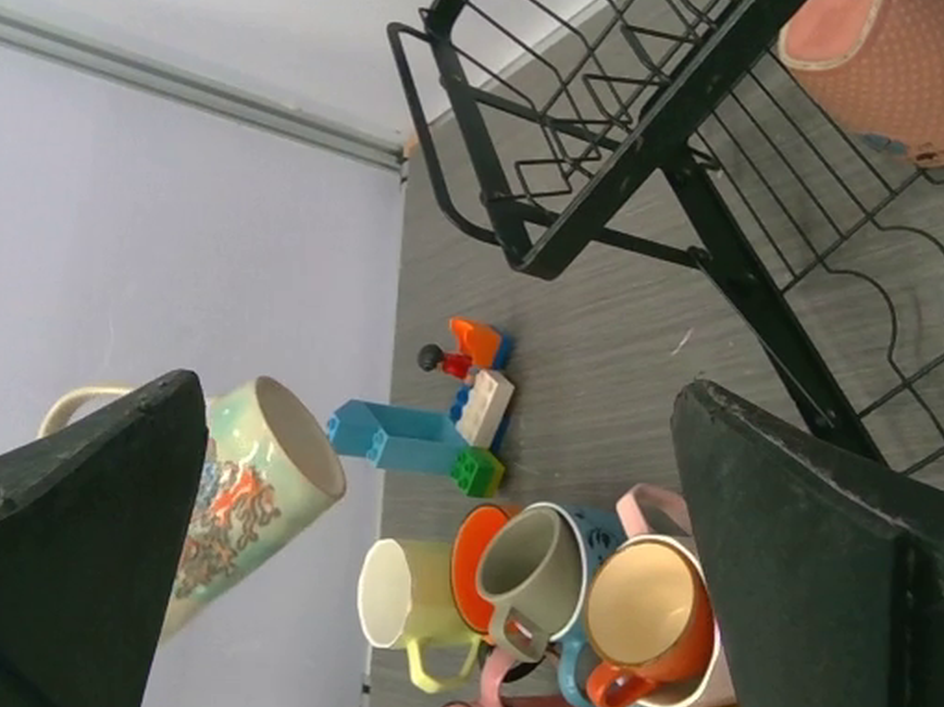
To grab the pink mug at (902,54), should the gripper head left or right in the camera's view? Answer: Right
If the gripper's shell got scuffed by the pink mug, which side, right or left in the camera's view, would the scuff least likely be on? Answer: Left
